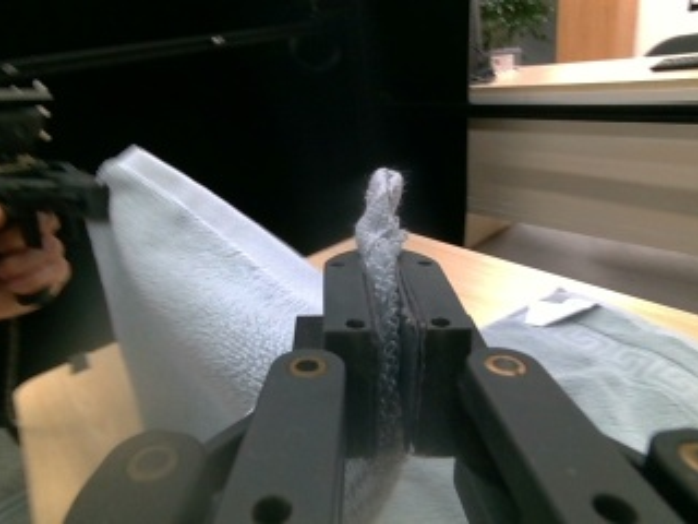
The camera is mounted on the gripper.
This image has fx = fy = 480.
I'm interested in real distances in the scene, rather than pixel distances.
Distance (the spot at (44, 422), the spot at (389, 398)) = 52.6 centimeters
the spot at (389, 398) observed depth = 10.2 centimeters
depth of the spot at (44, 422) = 48.7 centimeters
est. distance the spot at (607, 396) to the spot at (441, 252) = 34.1 centimeters
